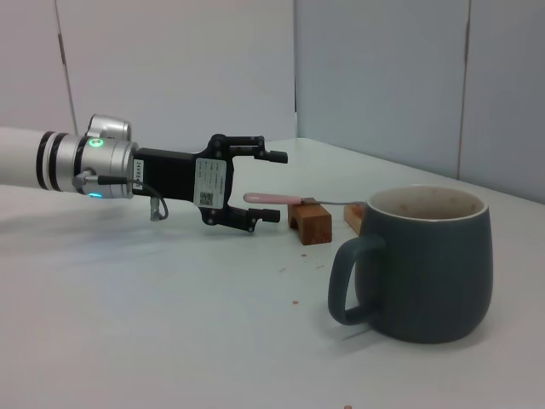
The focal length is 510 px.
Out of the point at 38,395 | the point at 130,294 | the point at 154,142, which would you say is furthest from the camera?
the point at 154,142

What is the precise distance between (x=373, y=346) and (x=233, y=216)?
0.752 ft

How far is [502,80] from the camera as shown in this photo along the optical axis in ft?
2.053

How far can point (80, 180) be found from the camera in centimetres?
47.7

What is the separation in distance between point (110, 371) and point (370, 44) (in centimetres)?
64.4

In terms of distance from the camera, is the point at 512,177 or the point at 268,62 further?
the point at 268,62

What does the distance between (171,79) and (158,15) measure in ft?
0.336

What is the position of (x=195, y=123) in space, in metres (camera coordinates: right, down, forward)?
(-0.149, -0.148, 0.927)

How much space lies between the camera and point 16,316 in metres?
0.398

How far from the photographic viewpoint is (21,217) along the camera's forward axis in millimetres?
617

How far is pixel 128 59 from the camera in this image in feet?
2.776

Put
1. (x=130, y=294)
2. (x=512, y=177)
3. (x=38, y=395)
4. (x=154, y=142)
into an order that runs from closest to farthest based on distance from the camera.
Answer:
(x=38, y=395)
(x=130, y=294)
(x=512, y=177)
(x=154, y=142)

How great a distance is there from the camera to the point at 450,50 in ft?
2.234

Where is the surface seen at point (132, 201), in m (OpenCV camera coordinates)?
(-0.188, -0.005, 0.668)

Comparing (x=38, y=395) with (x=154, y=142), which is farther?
(x=154, y=142)

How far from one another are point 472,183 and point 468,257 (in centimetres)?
40.2

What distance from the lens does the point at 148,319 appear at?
0.387 m

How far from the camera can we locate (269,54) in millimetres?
952

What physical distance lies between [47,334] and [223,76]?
2.111ft

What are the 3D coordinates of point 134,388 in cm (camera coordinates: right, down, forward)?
(-8.6, 11.0, 31.4)

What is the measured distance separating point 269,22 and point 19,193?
1.679 ft

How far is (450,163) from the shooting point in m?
0.721

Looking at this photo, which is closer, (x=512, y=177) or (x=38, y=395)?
(x=38, y=395)
